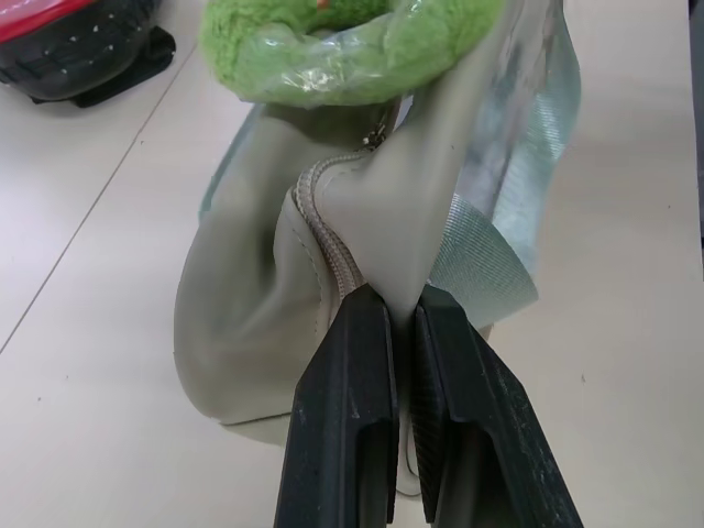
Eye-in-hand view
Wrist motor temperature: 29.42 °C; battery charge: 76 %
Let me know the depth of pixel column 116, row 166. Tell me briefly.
The depth is 32.9 cm.

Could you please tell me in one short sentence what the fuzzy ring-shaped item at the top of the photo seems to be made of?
It seems to be made of soft, fluffy plush fabric.

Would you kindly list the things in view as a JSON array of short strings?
["grey bag or pouch", "green fuzzy ring-shaped item", "pale blue-green strap", "black gripper jaws", "red and black object", "white surface"]

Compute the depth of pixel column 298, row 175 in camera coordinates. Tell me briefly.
I'd estimate 11.2 cm.

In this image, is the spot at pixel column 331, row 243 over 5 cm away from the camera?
Yes

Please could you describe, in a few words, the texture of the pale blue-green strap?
Fine, woven ribbed texture

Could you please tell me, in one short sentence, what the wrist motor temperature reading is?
The wrist motor temperature is 29.42 °C.

